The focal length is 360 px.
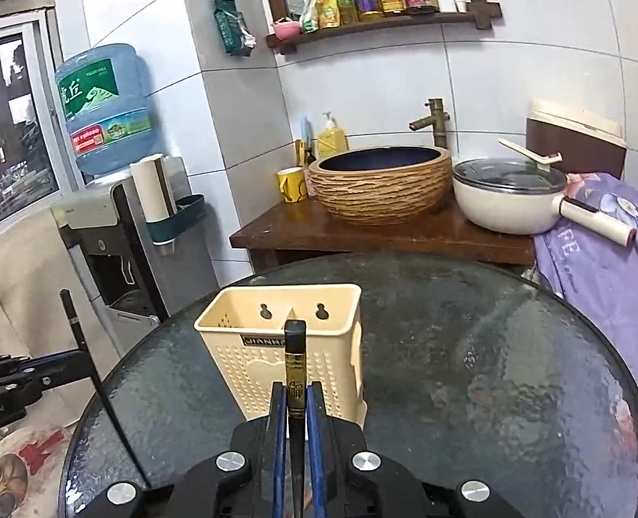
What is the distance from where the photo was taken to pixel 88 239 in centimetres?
94.3

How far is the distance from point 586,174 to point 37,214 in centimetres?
156.5

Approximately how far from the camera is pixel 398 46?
0.98 metres

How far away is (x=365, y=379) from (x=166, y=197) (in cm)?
70.3

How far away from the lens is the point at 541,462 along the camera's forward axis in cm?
26.0

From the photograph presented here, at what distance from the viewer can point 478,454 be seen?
29.1 centimetres

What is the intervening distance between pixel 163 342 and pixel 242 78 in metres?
0.85

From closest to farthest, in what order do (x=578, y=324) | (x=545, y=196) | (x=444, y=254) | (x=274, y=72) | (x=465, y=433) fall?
(x=465, y=433)
(x=578, y=324)
(x=545, y=196)
(x=444, y=254)
(x=274, y=72)

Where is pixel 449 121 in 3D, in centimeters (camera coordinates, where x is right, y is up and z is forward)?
(42.0, 44.8, 102.6)

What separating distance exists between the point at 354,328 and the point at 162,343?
1.374 feet

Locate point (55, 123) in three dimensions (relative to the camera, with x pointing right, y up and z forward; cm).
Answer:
(-88.1, 50.2, 90.2)

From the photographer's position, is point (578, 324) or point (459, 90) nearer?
point (578, 324)

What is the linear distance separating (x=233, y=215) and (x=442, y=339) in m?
0.76

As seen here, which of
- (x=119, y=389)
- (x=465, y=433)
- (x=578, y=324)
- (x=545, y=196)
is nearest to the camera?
(x=465, y=433)

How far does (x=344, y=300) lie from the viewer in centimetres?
33.0

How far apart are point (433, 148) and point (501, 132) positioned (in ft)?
0.87

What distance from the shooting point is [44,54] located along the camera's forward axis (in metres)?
0.79

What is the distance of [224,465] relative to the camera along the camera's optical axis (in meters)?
0.07

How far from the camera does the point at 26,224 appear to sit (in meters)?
0.83

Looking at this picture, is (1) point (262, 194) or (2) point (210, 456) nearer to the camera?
(2) point (210, 456)

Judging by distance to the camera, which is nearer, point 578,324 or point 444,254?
point 578,324

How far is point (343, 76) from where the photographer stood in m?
1.09

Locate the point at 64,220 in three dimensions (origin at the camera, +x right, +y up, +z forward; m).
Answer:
(-0.824, 0.152, 0.940)
